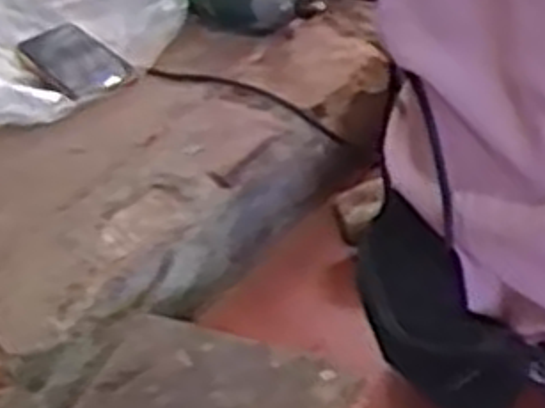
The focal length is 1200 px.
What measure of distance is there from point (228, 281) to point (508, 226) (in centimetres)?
37.9

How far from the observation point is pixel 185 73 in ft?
3.749

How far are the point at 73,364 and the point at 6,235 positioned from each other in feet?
0.492

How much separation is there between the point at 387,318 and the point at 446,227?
82mm

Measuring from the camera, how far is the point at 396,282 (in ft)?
2.698

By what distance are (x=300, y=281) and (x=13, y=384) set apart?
0.901 feet

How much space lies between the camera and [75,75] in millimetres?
1352

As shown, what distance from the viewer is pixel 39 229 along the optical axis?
964 mm

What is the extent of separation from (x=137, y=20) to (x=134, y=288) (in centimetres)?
36.3

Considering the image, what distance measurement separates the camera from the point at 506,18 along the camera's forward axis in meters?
0.634

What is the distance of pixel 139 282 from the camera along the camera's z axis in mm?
943

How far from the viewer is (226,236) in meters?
0.989

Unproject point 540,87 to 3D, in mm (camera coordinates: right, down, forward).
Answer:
(139, -60, 632)

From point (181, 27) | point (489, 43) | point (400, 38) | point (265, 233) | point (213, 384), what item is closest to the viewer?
point (489, 43)

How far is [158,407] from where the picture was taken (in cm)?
81.1

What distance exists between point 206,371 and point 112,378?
0.069 metres

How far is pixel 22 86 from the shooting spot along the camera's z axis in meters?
1.133

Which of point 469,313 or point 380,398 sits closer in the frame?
point 469,313

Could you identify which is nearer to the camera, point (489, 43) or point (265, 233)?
point (489, 43)

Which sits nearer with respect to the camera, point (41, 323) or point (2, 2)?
point (41, 323)

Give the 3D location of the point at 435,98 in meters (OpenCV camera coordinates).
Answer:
(0.098, -0.063, 0.728)

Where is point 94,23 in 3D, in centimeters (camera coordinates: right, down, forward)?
(-18.6, -18.9, 125.8)

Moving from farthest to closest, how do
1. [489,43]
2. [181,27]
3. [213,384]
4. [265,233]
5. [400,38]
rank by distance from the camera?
[181,27] > [265,233] > [213,384] > [400,38] > [489,43]
